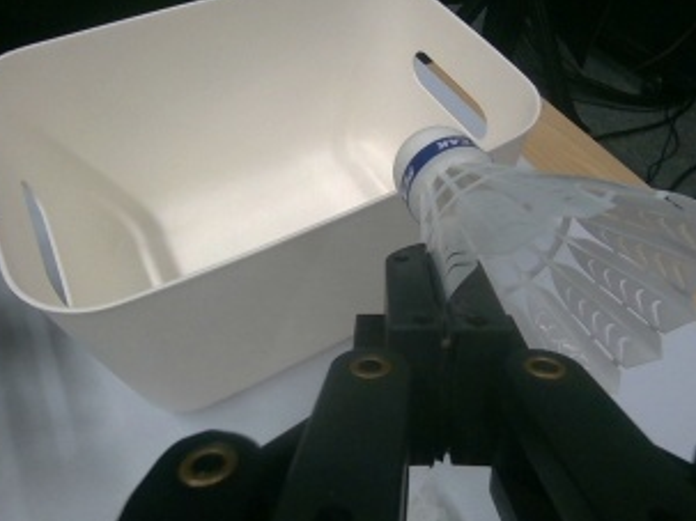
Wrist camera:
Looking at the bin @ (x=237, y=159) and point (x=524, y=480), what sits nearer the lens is point (x=524, y=480).
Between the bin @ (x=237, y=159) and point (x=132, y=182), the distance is 3.1 in.
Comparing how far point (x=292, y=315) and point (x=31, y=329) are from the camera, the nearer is point (x=292, y=315).
